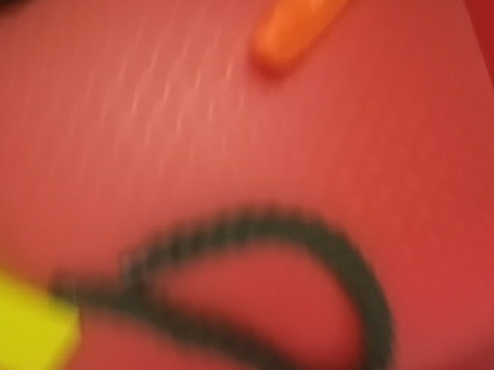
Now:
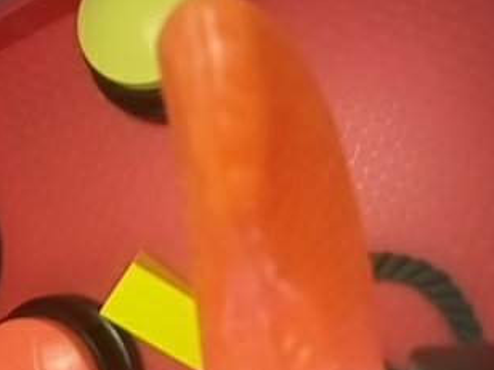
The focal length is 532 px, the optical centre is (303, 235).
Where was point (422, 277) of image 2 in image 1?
[315, 234]
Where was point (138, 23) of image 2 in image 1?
out of view
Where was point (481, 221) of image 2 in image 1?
[383, 166]
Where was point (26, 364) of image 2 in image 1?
out of view
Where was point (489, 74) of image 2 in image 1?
out of view
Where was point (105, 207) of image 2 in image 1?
out of view
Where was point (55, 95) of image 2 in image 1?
out of view
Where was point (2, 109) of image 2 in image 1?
out of view
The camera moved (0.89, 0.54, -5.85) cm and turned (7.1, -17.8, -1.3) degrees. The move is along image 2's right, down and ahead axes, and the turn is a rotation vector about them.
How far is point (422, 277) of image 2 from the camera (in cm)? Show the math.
Match in image 1: (315, 234)
Lens distortion: small
Corrected for the turn = (315, 234) rotated by (-7.1, 17.8, 1.3) degrees = (487, 305)
Shift in x = 487 - 422 = 65 px
Pixels from centre = 487 - 303 = 184 px
Depth = (focal length * move right - pixels from centre * move ahead) / shift = (532 * 0.89 - 184 * (-5.85)) / 65 = (473.48 - (-1076.4)) / 65 = 1549.88 / 65 = 23.8 cm
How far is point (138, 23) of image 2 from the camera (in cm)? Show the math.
Match in image 1: out of view, so can't triangulate
Estimated depth: about 22.7 cm
